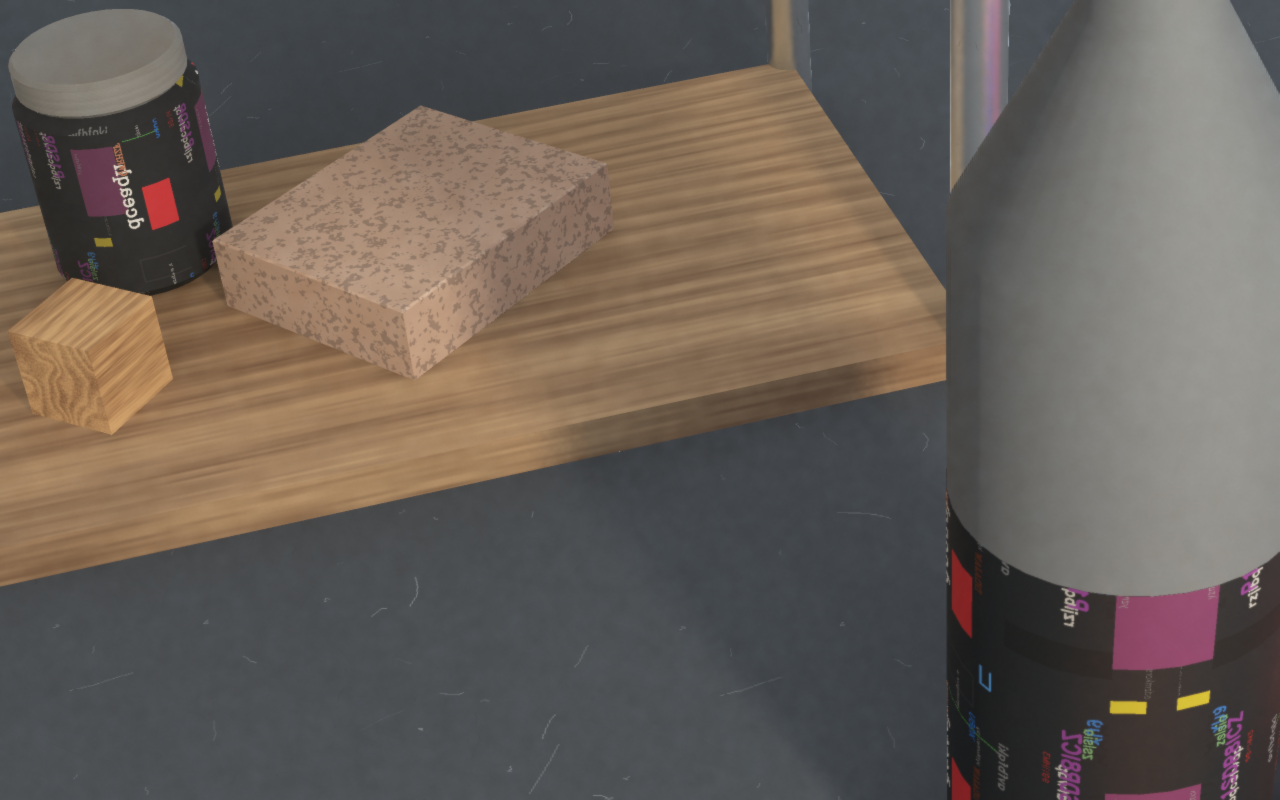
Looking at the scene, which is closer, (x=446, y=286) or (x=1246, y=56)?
(x=1246, y=56)

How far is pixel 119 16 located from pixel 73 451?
0.190m

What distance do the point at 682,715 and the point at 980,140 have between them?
0.758 ft

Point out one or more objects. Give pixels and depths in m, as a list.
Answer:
- block (91,355): 0.815 m

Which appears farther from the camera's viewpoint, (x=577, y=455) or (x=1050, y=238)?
(x=577, y=455)

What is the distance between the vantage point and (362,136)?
104.5 centimetres

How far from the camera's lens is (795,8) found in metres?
1.009

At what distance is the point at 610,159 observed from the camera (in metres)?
0.973

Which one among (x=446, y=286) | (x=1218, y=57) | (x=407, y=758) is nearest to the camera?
(x=1218, y=57)

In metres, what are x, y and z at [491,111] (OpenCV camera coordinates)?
(-0.071, -0.138, 1.054)

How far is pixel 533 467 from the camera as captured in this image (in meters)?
0.824

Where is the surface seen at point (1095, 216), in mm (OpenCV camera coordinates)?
(97, -39, 467)

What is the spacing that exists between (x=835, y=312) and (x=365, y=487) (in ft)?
0.645

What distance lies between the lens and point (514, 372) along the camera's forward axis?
847 mm

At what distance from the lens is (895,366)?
2.751 feet

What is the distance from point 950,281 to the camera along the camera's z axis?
0.506 m

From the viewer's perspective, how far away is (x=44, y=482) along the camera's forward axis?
81.5cm

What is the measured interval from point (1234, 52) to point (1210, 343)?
62 mm
